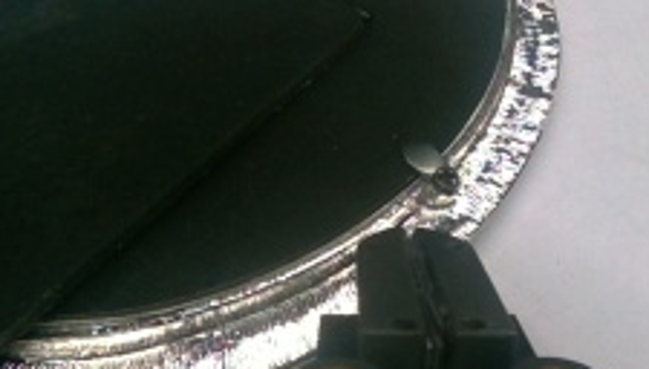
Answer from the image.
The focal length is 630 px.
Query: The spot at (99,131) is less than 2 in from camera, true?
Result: nope
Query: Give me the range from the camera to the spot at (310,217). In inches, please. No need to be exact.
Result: Roughly 4 in from the viewpoint.
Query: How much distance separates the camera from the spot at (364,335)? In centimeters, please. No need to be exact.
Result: The spot at (364,335) sits about 7 cm away.
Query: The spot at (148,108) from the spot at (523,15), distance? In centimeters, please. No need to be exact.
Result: Approximately 9 cm.
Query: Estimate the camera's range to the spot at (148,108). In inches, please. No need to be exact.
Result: Its depth is about 5 in.
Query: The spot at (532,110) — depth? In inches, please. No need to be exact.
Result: Maybe 5 in.
